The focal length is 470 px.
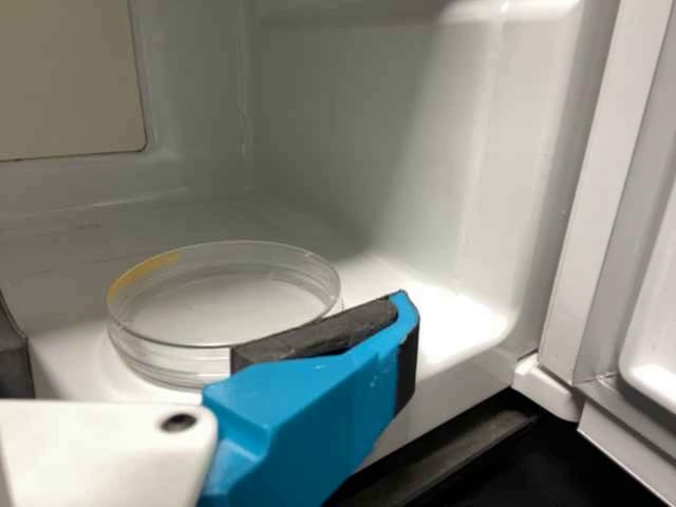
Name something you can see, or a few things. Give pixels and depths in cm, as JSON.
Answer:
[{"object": "petri dish", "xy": [225, 306], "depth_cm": 22.3}, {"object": "incubator", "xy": [424, 160], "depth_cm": 22.8}]

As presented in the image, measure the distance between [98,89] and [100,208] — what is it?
0.270 feet

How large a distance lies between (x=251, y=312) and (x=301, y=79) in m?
0.168

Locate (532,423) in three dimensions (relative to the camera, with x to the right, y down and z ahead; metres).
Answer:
(0.092, 0.080, 0.221)

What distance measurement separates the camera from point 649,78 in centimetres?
14.8

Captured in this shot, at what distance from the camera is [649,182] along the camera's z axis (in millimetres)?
153

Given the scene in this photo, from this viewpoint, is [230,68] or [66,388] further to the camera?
[230,68]

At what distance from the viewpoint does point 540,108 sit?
17.2 cm

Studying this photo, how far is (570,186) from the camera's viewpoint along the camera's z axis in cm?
18.1

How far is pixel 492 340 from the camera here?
0.203 m

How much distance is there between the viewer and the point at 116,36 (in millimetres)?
318

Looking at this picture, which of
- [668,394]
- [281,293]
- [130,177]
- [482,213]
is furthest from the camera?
[130,177]

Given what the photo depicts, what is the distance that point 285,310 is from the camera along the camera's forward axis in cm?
22.3

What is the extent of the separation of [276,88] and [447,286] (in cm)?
19.7

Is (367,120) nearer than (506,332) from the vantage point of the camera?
No

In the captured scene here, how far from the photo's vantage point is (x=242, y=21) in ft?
1.166

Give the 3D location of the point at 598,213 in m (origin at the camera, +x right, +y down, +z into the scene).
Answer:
(0.095, -0.013, 0.171)

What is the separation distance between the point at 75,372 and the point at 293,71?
0.226 metres
